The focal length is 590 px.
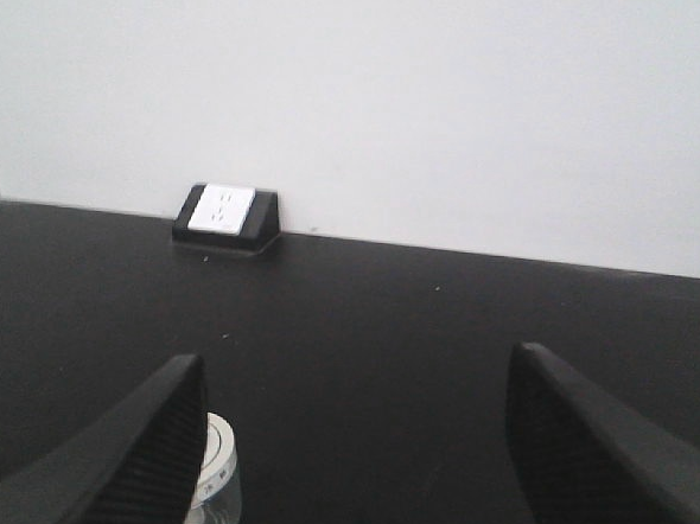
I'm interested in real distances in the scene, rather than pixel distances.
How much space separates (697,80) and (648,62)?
0.198 ft

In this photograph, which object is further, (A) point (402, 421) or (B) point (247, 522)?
(A) point (402, 421)

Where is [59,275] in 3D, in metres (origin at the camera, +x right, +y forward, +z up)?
(-0.407, 0.833, -0.019)

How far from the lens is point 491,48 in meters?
0.748

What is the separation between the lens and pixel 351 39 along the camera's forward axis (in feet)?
2.602

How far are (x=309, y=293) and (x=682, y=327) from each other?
455 millimetres

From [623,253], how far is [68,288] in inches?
30.00

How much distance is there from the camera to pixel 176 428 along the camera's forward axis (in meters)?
0.104

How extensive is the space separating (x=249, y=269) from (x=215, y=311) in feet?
0.382

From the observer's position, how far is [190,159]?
3.144 ft

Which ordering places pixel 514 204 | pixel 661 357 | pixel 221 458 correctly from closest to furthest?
pixel 221 458 → pixel 661 357 → pixel 514 204

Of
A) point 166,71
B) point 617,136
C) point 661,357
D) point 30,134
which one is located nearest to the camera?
point 661,357

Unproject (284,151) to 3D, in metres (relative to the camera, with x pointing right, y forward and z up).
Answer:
(-0.102, 0.902, 0.172)

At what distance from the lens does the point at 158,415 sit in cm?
9.7

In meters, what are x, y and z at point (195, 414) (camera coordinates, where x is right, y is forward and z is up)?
(-0.030, 0.114, -0.029)

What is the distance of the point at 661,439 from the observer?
86mm

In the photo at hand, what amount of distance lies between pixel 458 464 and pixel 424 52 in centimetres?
52.3

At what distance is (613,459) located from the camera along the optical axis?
0.275ft

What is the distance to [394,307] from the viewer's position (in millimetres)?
742

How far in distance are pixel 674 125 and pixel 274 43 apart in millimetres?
538

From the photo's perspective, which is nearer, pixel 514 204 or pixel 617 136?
pixel 617 136

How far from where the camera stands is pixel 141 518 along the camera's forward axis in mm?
88

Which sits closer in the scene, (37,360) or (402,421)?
(402,421)
